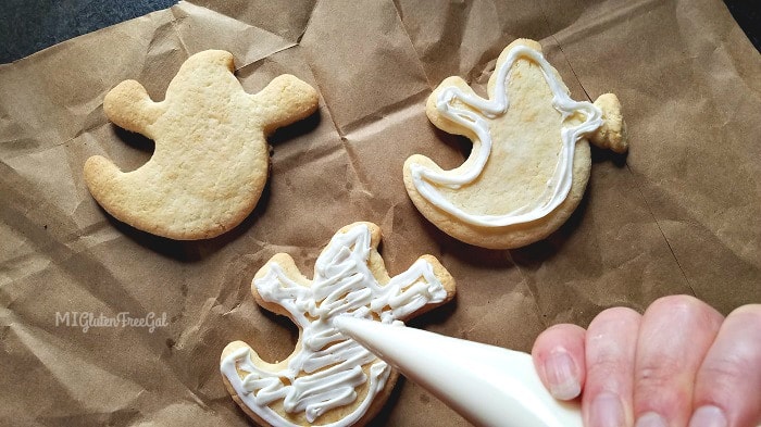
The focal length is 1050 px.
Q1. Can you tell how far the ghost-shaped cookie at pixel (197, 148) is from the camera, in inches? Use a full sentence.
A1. The depth of the ghost-shaped cookie at pixel (197, 148) is 14.4 in.

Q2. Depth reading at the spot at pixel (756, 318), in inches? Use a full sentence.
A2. The depth of the spot at pixel (756, 318) is 11.3 in.

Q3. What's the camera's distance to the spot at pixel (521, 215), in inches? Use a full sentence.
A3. From the viewpoint of this photo, the spot at pixel (521, 215) is 14.3 in away.

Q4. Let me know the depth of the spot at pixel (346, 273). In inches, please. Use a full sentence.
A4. The estimated depth of the spot at pixel (346, 273) from the camera is 14.2 in.

